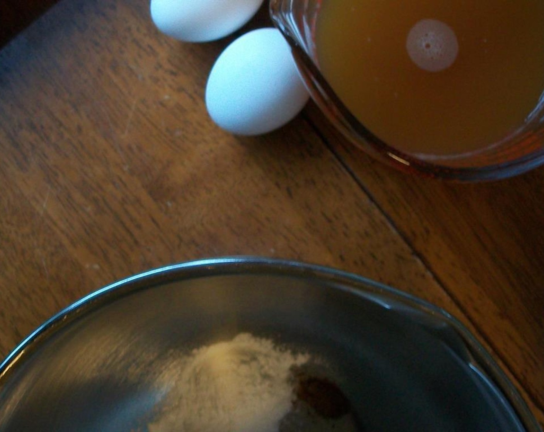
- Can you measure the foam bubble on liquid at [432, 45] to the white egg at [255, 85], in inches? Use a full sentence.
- The estimated distance from the white egg at [255, 85] to the foam bubble on liquid at [432, 45] is 3.0 inches.
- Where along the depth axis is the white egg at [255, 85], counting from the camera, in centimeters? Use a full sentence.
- The white egg at [255, 85] appears at a camera distance of 38.0 centimeters.
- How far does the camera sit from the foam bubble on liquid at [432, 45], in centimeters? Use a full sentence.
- The camera sees the foam bubble on liquid at [432, 45] at a depth of 37.0 centimeters.
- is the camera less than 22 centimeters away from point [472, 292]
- no
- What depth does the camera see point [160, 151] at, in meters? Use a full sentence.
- The estimated depth of point [160, 151] from the camera is 0.404 meters.
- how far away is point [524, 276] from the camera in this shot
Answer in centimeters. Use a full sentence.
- The distance from the camera to point [524, 276] is 38.4 centimeters.
